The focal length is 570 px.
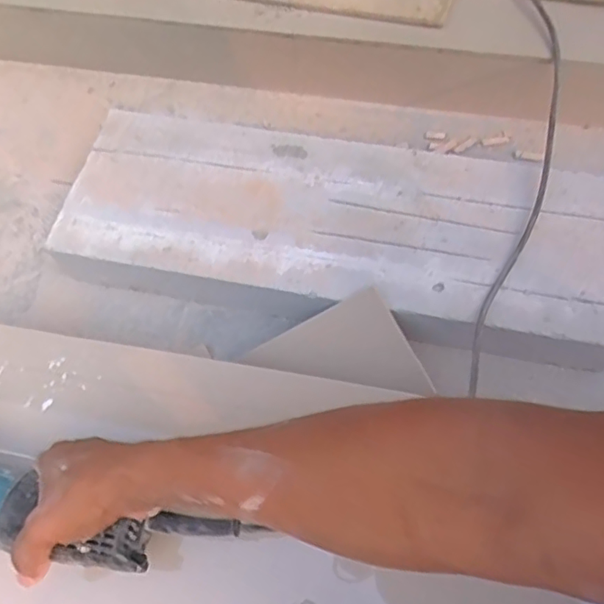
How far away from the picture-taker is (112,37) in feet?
2.329

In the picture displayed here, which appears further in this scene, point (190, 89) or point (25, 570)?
point (190, 89)

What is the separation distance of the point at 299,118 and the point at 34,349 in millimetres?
425

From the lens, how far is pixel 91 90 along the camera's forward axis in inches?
31.11

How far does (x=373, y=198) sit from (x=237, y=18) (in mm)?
292

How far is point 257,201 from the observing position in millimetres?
619

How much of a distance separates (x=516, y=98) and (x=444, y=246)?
0.251 meters

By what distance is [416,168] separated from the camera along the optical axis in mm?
608

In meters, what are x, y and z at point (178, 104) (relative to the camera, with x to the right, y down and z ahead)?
(-0.165, -0.264, 0.762)

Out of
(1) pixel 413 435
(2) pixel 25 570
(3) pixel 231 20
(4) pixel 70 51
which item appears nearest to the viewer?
(1) pixel 413 435

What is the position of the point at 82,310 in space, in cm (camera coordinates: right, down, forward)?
(-24.9, 1.0, 65.2)

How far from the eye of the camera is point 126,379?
53.3 cm

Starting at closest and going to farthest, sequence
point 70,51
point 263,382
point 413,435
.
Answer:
point 413,435 → point 263,382 → point 70,51

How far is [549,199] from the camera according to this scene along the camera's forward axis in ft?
1.961

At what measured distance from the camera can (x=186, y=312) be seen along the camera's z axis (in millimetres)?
638

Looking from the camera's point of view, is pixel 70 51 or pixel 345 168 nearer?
pixel 345 168

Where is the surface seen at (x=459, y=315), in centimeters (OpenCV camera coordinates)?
(15.1, 1.3, 53.9)

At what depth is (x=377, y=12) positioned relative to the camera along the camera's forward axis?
657mm

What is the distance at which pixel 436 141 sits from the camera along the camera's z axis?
0.705 metres

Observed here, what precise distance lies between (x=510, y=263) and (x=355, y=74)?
320mm

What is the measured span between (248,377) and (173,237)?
179mm

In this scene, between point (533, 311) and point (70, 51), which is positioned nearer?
point (533, 311)

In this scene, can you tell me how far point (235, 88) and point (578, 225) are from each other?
0.474 meters
